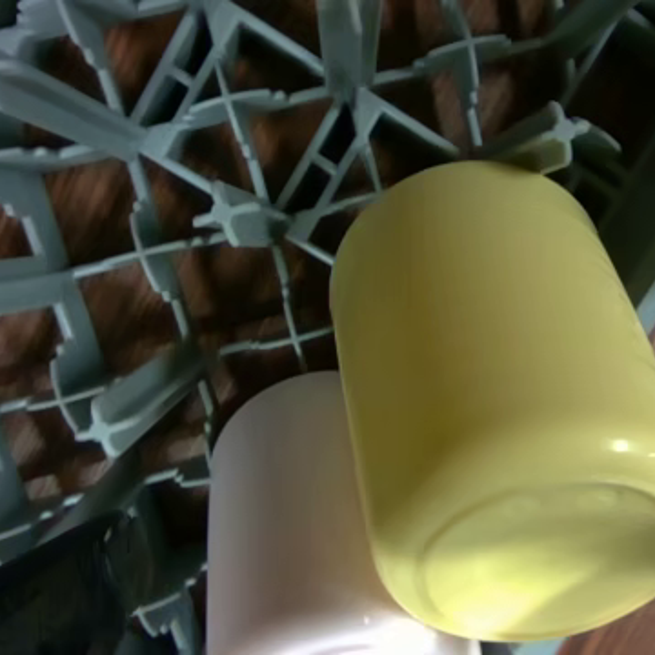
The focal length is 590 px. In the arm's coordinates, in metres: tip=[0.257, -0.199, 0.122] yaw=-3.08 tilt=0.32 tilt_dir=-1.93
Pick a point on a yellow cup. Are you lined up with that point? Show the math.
Yellow cup: pixel (535, 488)
Going straight down, the gripper lands at: (416, 542)
Gap right in the image ≈ 0.017 m
Gap up in the image ≈ 0.011 m
Image right, in the arm's axes = (cos(yaw), sin(yaw)) = (cos(-3.08), sin(-3.08)) = (-0.998, -0.062)
Image up, in the arm's axes = (-sin(yaw), cos(yaw)) = (0.062, -0.998)
Move = gap right × image right + gap up × image up = 0.017 × (-0.998, -0.062) + 0.011 × (0.062, -0.998) = (-0.016, -0.012) m
Goal = tip + move = (0.257, -0.199) + (-0.016, -0.012) = (0.241, -0.211) m
Length of the move = √((-0.016)² + (-0.012)²) = 0.02000 m
Lined up (within 0.02 m)? 0.02000 ≥ 0.02, so no
